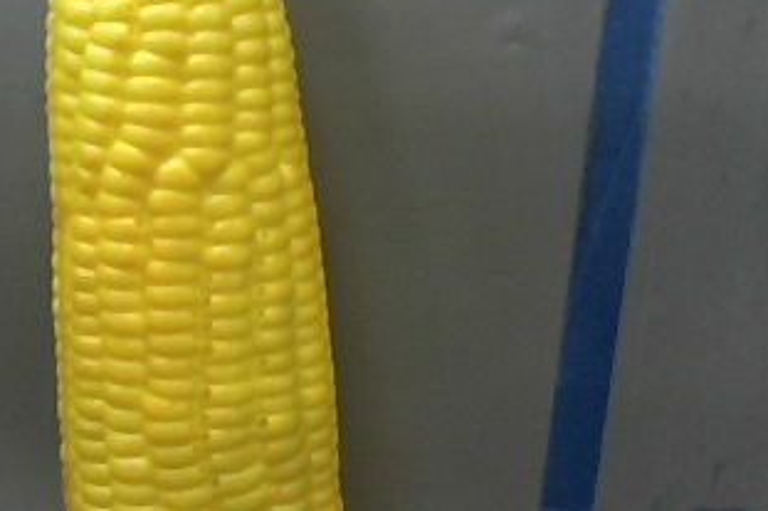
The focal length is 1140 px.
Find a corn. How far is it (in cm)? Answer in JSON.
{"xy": [196, 388], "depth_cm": 17.9}
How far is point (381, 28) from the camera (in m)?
0.208
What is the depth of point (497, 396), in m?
0.217
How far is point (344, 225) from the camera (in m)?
0.216
